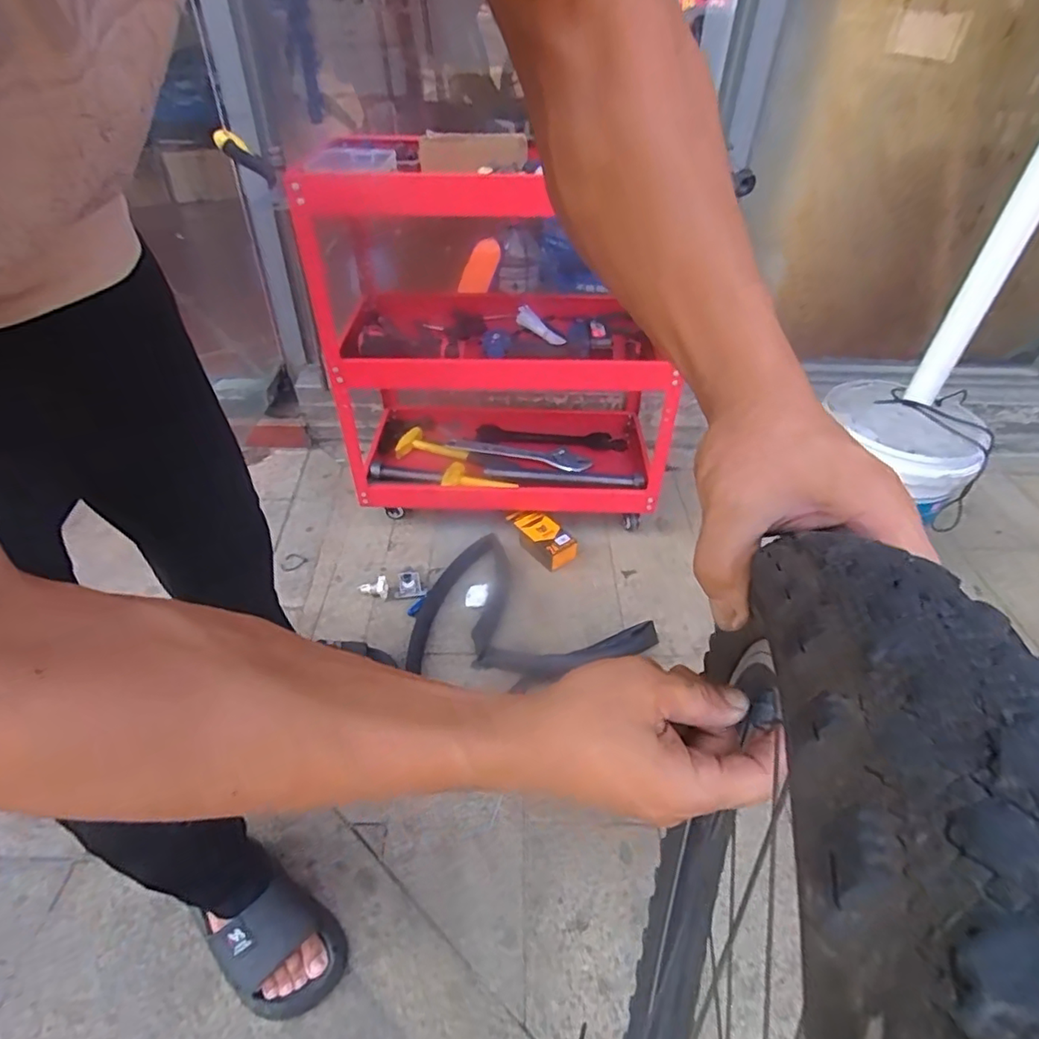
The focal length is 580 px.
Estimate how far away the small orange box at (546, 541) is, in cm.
125.7
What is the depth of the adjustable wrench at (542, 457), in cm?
137.8
